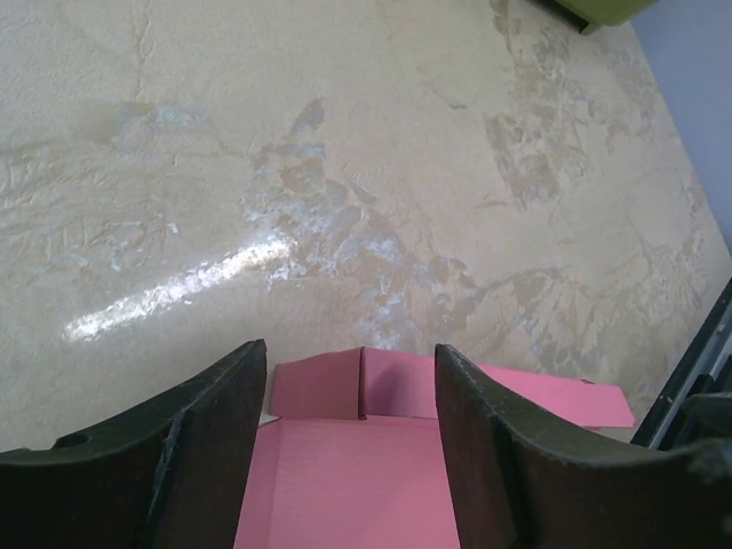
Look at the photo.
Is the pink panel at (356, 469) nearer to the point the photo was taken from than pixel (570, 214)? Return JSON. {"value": true}
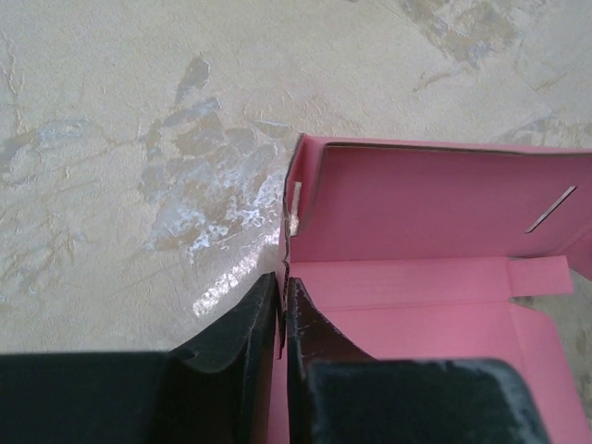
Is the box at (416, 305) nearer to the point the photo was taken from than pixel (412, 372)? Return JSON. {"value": false}
